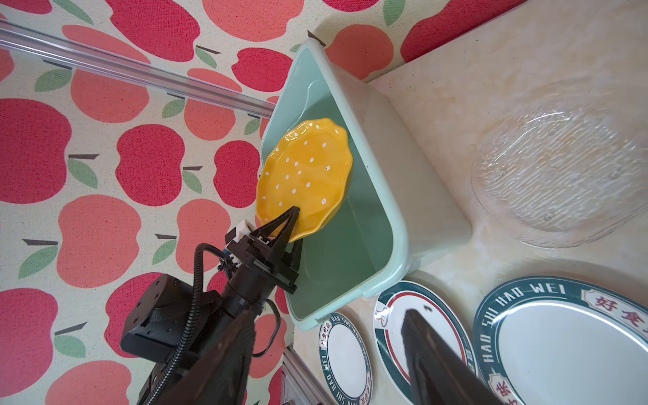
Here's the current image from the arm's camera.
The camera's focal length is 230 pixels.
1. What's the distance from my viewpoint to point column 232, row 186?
0.663 m
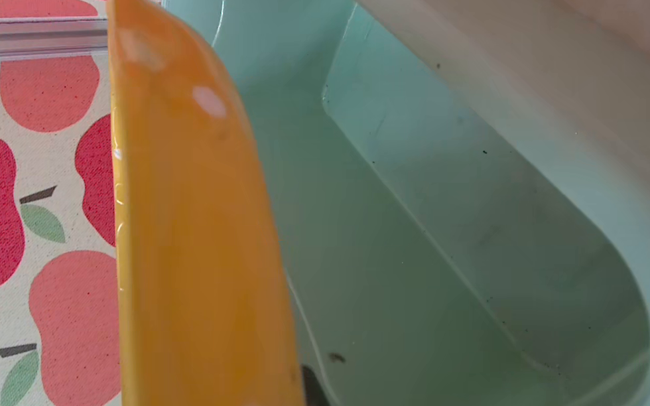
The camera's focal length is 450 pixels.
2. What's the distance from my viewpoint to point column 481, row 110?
0.131 m
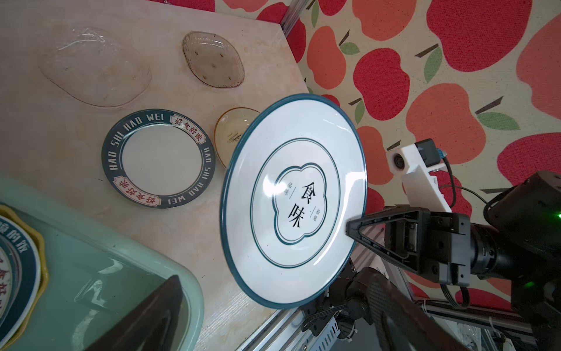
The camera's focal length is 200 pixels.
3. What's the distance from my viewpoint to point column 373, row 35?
0.543 m
